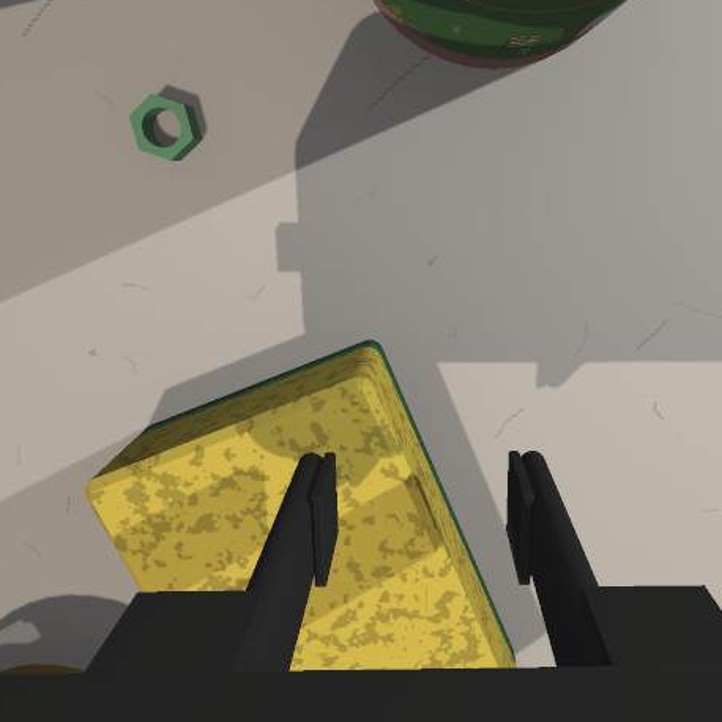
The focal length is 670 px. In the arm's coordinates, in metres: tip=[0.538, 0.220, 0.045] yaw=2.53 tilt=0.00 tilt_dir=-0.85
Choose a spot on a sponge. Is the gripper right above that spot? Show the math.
Sponge: at (390, 516)
Spot straight below the gripper: (422, 409)
Error right in the picture ≈ -0.006 m
Error up in the picture ≈ -0.012 m
Picture right, in the arm's axes = (cos(yaw), sin(yaw)) = (cos(2.53), sin(2.53)) = (-0.819, 0.574)
Picture up, in the arm's axes = (-sin(yaw), cos(yaw)) = (-0.574, -0.819)
Move = error right × picture right + error up × picture up = -0.006 × (-0.819, 0.574) + (-0.012) × (-0.574, -0.819) = (0.012, 0.006) m
Goal = tip + move = (0.538, 0.220) + (0.012, 0.006) = (0.550, 0.226) m
Length of the move = √(0.012² + 0.006²) = 0.013 m
Lined up (within 0.02 m)? 0.013 < 0.02, so yes
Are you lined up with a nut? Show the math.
Nut: at (147, 133)
Spot straight below the gripper: (422, 409)
Error right in the picture ≈ -0.062 m
Error up in the picture ≈ 0.069 m
Picture right, in the arm's axes = (cos(yaw), sin(yaw)) = (cos(2.53), sin(2.53)) = (-0.819, 0.574)
Picture up, in the arm's axes = (-sin(yaw), cos(yaw)) = (-0.574, -0.819)
Move = error right × picture right + error up × picture up = -0.062 × (-0.819, 0.574) + 0.069 × (-0.574, -0.819) = (0.011, -0.092) m
Goal = tip + move = (0.538, 0.220) + (0.011, -0.092) = (0.549, 0.128) m
Length of the move = √(0.011² + (-0.092)²) = 0.093 m
Lined up (within 0.02 m)? 0.093 ≥ 0.02, so no
